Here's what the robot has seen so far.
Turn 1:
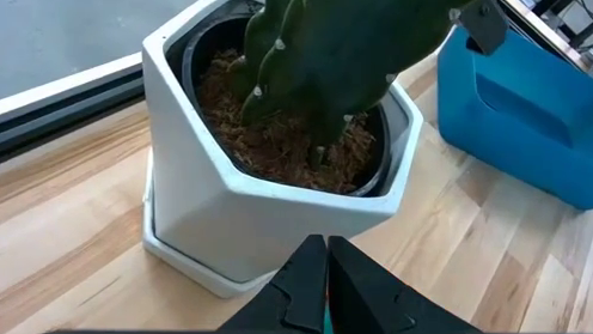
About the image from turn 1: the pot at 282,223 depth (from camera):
16 centimeters
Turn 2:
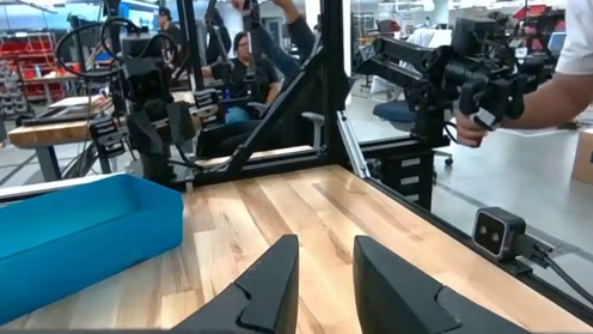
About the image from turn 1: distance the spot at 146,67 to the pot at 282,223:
9 centimeters
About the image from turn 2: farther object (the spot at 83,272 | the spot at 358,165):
the spot at 358,165
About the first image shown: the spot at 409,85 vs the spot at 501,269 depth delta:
11 centimeters
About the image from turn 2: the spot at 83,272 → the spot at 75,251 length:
3 centimeters
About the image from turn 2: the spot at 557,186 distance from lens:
295 centimeters
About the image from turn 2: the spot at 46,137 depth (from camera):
158 centimeters
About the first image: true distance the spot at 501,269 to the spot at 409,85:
23 centimeters
